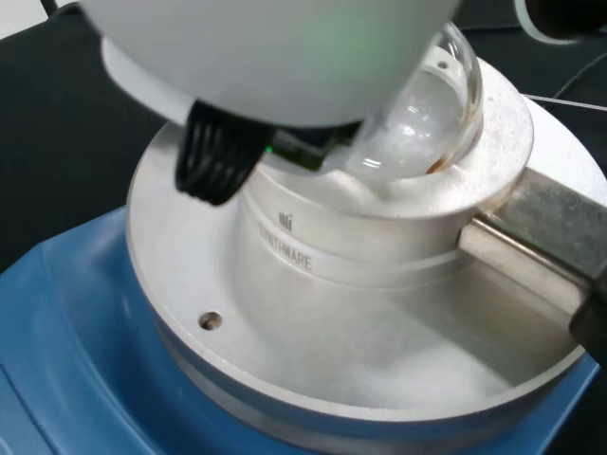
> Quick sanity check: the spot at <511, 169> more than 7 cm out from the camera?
Yes
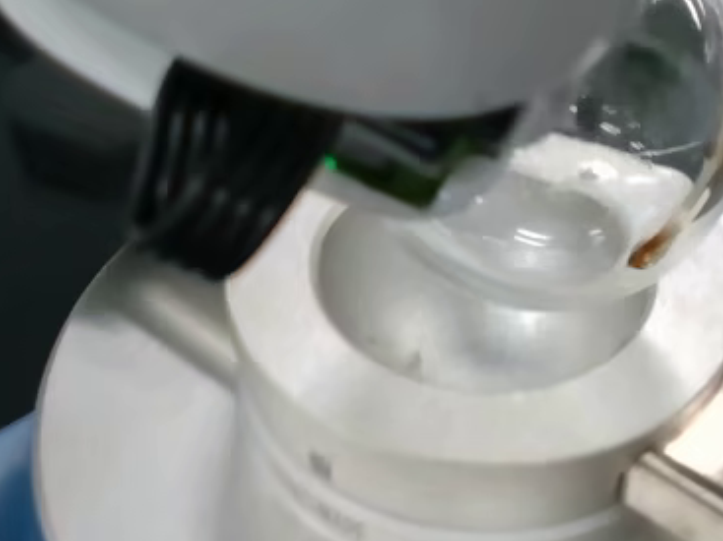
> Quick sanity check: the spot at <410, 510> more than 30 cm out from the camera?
No
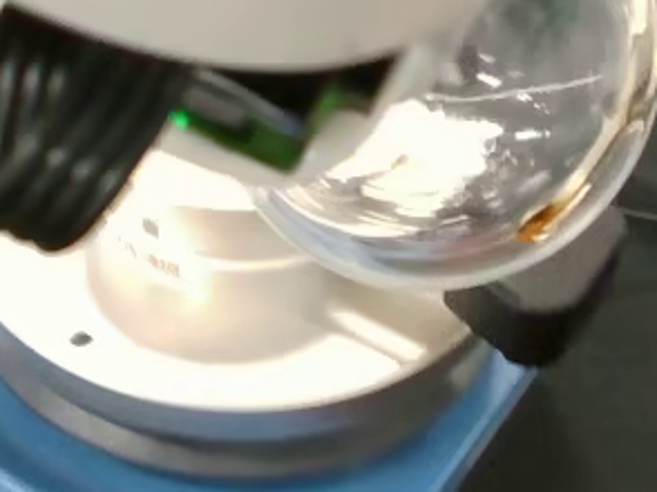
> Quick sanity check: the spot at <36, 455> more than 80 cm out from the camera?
No
